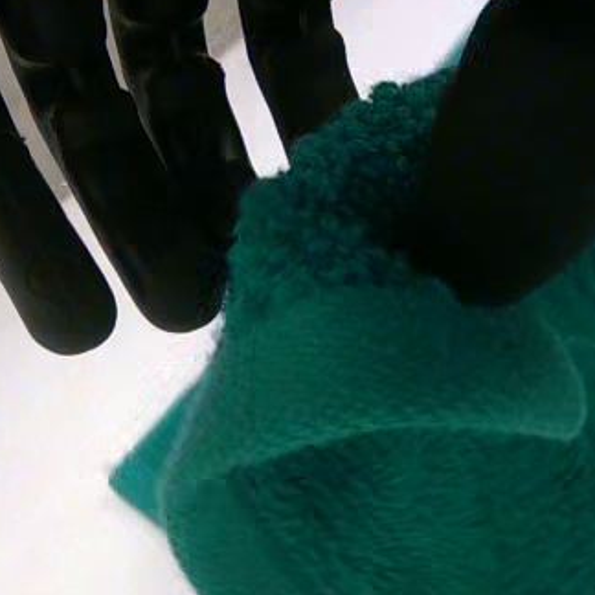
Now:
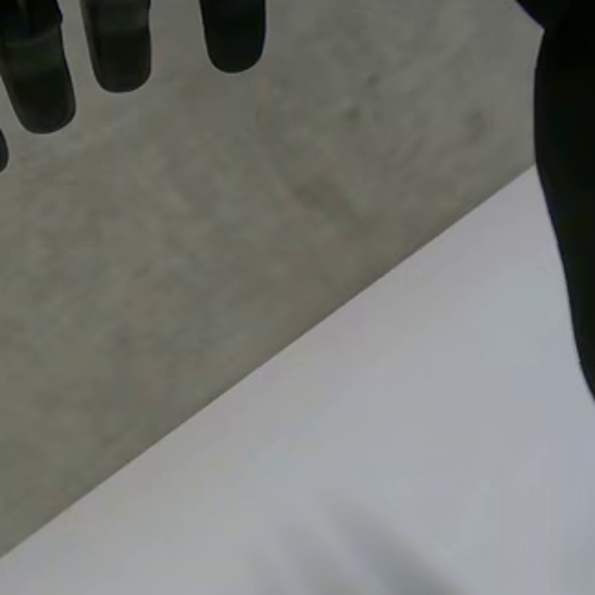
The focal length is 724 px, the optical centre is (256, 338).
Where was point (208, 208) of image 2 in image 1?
out of view
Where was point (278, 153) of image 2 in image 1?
out of view
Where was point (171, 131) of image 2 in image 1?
out of view
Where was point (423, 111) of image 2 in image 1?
out of view
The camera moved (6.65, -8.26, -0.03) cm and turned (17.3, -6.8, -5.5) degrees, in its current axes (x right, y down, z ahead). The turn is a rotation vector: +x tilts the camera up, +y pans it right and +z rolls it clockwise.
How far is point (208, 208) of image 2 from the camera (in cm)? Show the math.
Match in image 1: out of view, so can't triangulate
Estimated depth ≈ 68.4 cm
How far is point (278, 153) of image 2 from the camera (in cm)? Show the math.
Match in image 1: out of view, so can't triangulate
Estimated depth ≈ 69.1 cm
